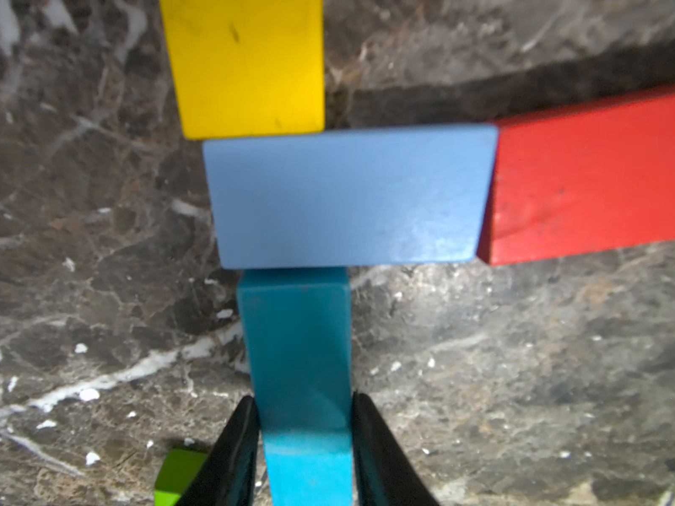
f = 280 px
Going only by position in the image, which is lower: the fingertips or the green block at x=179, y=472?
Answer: The green block at x=179, y=472
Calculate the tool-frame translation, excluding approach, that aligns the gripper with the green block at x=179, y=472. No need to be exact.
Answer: Left 46 mm and down 32 mm
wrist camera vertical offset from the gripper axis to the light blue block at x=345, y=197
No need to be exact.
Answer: Up 70 mm
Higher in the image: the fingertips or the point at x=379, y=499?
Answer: The fingertips
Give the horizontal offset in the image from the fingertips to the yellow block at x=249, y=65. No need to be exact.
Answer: Left 10 mm
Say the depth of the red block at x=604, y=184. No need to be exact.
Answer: 57 mm
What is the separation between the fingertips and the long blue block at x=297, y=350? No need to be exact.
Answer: 30 mm
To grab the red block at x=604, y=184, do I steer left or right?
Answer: Right
